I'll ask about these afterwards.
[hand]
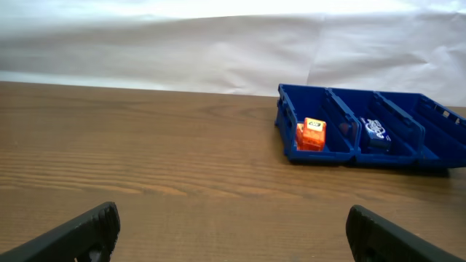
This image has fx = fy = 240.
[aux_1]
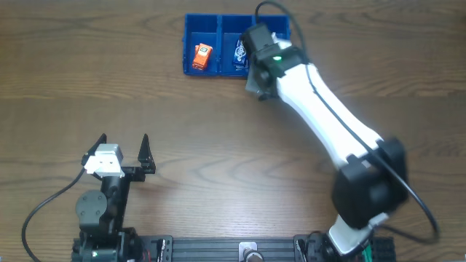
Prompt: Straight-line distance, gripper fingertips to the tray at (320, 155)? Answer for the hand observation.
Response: approx. 0.317 meters

